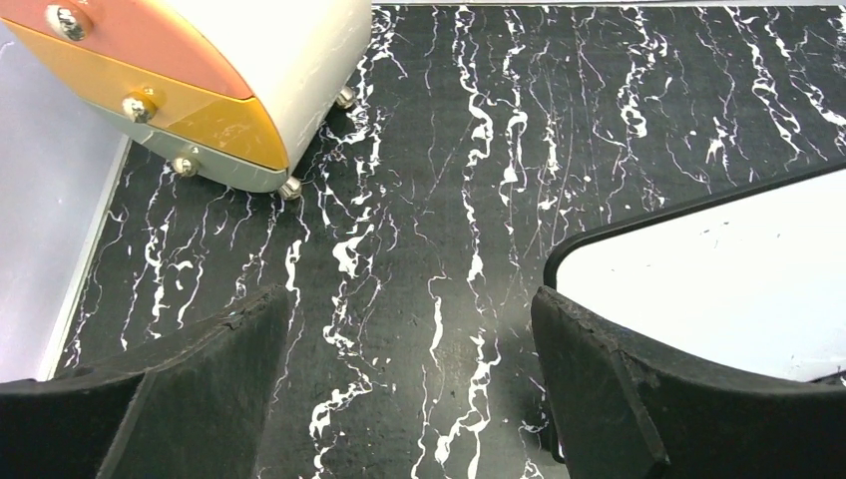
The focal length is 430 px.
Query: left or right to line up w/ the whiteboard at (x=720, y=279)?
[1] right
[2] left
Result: 1
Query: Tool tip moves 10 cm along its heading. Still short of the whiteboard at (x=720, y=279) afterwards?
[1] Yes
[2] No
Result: 2
